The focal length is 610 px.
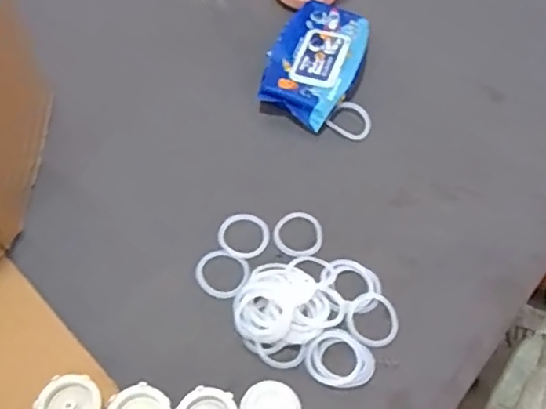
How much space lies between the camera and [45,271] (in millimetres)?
670

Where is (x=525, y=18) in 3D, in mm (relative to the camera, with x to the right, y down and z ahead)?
(395, -291, 977)

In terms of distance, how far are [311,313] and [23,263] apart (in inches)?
12.79

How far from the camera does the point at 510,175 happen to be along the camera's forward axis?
773 mm

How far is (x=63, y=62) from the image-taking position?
0.801m

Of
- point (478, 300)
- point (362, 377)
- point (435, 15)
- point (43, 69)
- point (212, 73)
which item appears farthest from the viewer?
point (435, 15)

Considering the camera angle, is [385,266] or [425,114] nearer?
[385,266]

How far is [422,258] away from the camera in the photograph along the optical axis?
70.8 centimetres

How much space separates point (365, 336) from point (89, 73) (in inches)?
19.36

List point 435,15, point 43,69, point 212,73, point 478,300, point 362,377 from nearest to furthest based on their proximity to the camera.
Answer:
point 362,377 → point 478,300 → point 43,69 → point 212,73 → point 435,15

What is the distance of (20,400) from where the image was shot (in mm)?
596

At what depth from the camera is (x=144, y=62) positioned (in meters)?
0.844

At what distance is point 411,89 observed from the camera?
852mm

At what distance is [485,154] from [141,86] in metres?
0.460

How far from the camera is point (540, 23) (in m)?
0.973

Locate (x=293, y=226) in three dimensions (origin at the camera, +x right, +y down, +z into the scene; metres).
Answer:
(0.024, 0.026, 0.718)

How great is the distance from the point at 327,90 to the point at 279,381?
38.4 cm

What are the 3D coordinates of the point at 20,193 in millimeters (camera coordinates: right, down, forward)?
(-298, -12, 712)

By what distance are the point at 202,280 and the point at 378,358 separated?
0.206 m

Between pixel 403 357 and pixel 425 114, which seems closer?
pixel 403 357

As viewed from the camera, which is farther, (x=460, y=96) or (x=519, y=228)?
(x=460, y=96)

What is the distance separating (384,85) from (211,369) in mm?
464

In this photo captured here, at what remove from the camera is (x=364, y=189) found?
29.99 inches
